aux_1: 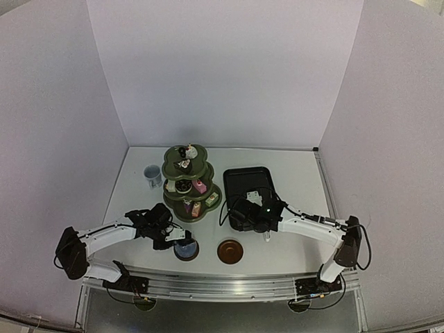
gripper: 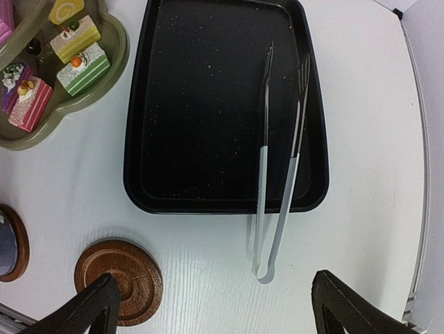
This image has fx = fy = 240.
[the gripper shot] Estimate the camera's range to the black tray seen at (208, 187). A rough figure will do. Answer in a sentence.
I'd estimate 0.28 m.

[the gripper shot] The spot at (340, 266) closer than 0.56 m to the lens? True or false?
true

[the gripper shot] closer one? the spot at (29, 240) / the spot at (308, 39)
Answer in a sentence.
The closer one is the spot at (29, 240).

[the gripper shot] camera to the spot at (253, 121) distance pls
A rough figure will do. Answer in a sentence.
I'd say 0.29 m.

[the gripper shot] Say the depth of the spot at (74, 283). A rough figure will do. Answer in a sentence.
The depth is 0.24 m.

